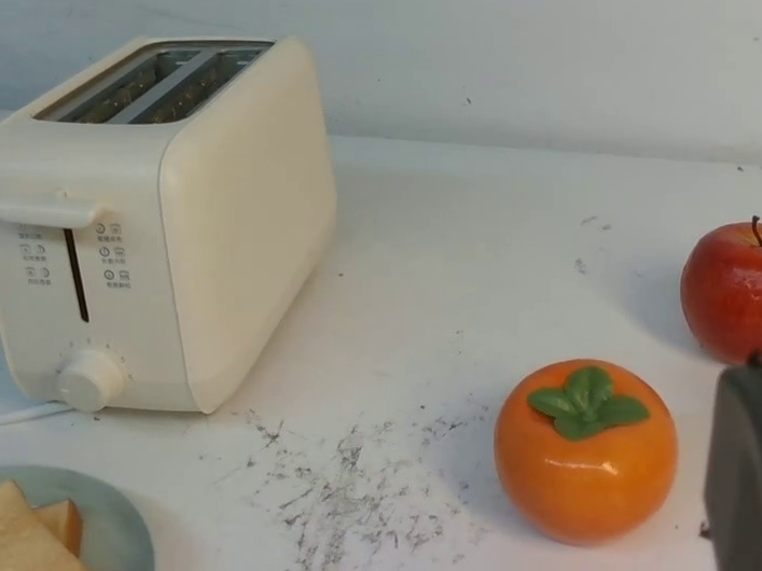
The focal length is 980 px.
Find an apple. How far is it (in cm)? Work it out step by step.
Location: (758, 273)
Endpoints: (757, 217), (757, 354)
Apparent span = 354 − 217 = 137 px
True span ≈ 7.9 cm
Distance from the camera = focal length × true span ÷ apparent span = 980 × 7.9 ÷ 137 = 56.5 cm
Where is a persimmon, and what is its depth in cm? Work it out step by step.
Location: (585, 440)
Endpoints: (499, 478), (673, 420)
Apparent span = √((673 − 499)² + (478 − 420)²) = 183 px
True span ≈ 8.2 cm
Distance from the camera = focal length × true span ÷ apparent span = 980 × 8.2 ÷ 183 = 43.9 cm
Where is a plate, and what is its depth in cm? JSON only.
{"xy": [116, 542], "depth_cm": 46.6}
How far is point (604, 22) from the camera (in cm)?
79.1
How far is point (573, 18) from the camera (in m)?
0.799
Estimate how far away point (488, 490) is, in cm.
48.5
